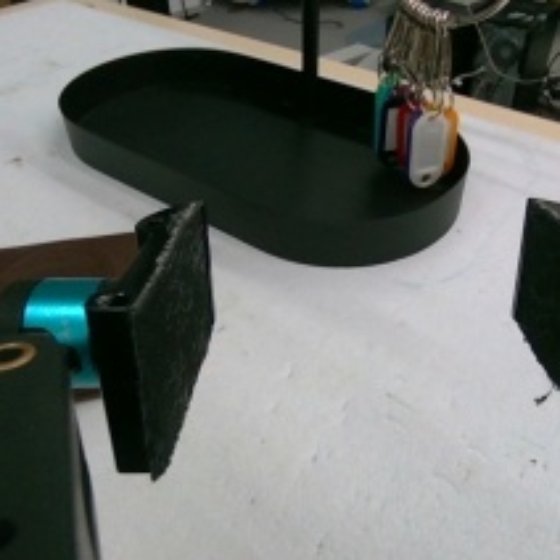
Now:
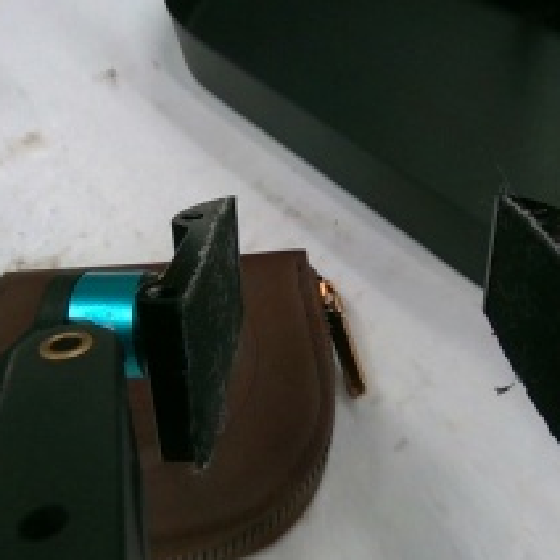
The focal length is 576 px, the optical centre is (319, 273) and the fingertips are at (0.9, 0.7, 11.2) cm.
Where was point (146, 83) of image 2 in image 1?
[44, 164]
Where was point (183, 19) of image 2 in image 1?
[76, 121]
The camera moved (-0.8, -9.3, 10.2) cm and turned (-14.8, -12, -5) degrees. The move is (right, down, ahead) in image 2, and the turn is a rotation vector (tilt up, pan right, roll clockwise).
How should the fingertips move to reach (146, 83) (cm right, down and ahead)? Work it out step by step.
Match in image 1: (44, 164)
Lens distortion: small
Without the rotation = (44, 164) rotated by (14.8, 12, 5) degrees = (181, -7)
Shift in y = -7 - 83 = -90 px
Pixels from centre = -7 - 273 = -280 px
Depth = (focal length * move down - pixels from centre * move ahead) / shift = (576 * (-9.3) - (-280) * 10.2) / (-90) = (-5356.8 - (-2856)) / (-90) = -2500.8 / (-90) = 27.8 cm
Right of the camera = (x - centre x) * depth / focal length = (146 - 319) * 27.8 / 576 = -8.3 cm
Down from the camera = (y - centre y) * depth / focal length = (83 - 273) * 27.8 / 576 = -9.2 cm
Offset = (right, down, depth) - fingertips = (-8.3, -9.2, 27.8) - (0.9, 0.7, 11.2) = (-9.2, -9.9, 16.6) cm
Between the fingers? no
